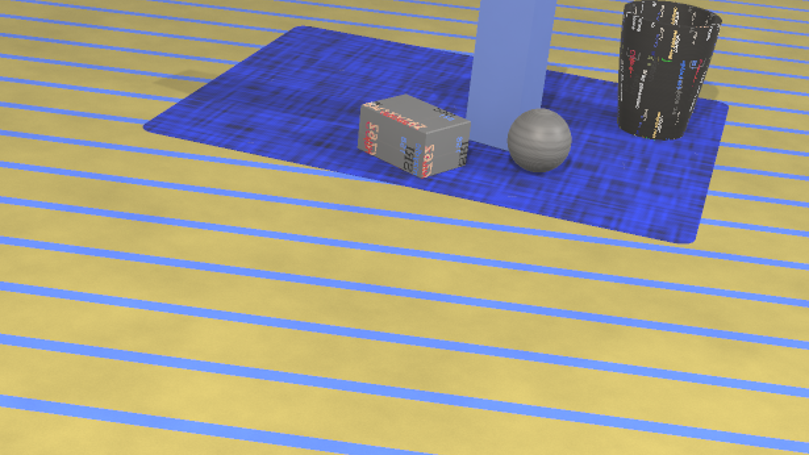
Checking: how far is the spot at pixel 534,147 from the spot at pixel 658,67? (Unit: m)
0.137 m

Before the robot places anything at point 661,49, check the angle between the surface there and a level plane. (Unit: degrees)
85°

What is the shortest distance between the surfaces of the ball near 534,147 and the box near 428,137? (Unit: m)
0.026 m

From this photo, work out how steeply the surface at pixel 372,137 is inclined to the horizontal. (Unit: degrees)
90°

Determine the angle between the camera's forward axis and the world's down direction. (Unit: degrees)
65°

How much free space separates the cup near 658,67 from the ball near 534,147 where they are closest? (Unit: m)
0.093 m

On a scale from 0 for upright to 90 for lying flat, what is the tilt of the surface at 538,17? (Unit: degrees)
1°

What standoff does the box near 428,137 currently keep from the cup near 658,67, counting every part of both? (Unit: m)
0.151 m

